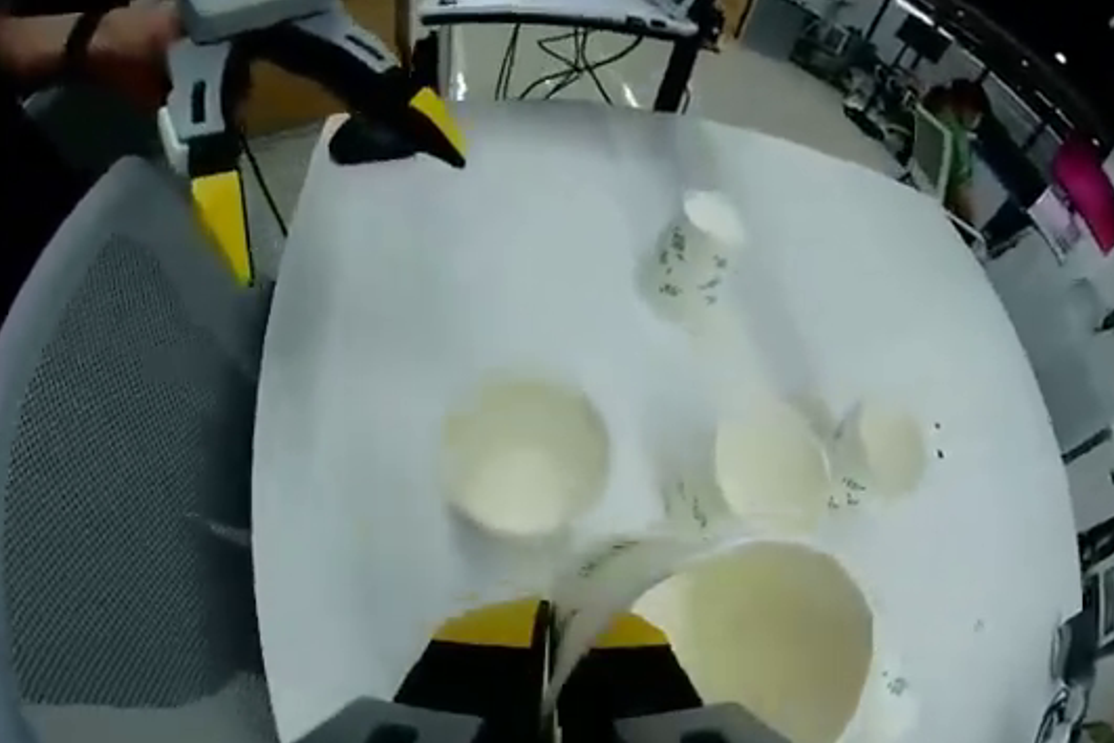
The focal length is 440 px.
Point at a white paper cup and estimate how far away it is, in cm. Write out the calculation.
Location: (529, 443)
Edge pixels: (441, 458), (607, 458)
Size in pixels = 607 − 441 = 166 px
Actual size ≈ 6.5 cm
Depth = focal length × actual size ÷ size in pixels = 440 × 6.5 ÷ 166 = 17.2 cm
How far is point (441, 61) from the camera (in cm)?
140.0
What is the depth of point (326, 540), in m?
0.222
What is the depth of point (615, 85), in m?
1.920
